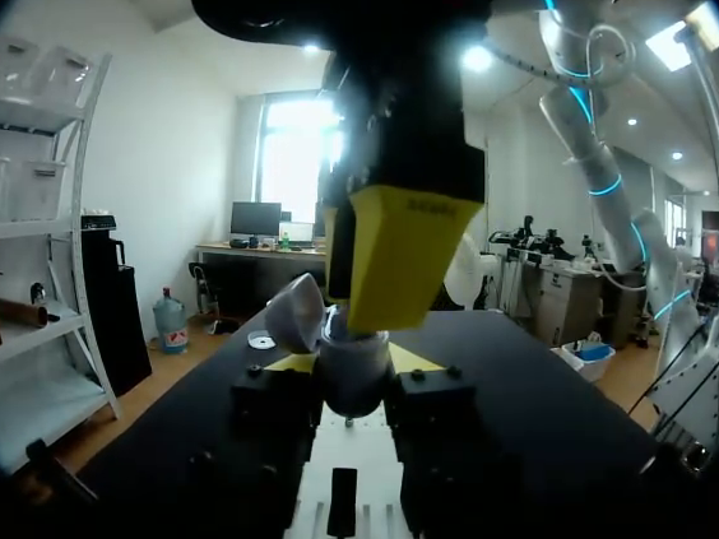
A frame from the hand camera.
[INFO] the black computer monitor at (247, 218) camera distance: 262.8 centimeters.
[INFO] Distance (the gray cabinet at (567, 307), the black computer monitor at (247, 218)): 291.1 centimeters.
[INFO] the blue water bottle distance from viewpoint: 153.4 centimeters.
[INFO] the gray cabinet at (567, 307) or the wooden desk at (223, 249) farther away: The wooden desk.
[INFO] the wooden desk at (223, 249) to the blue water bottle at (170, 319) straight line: 82.1 centimeters.
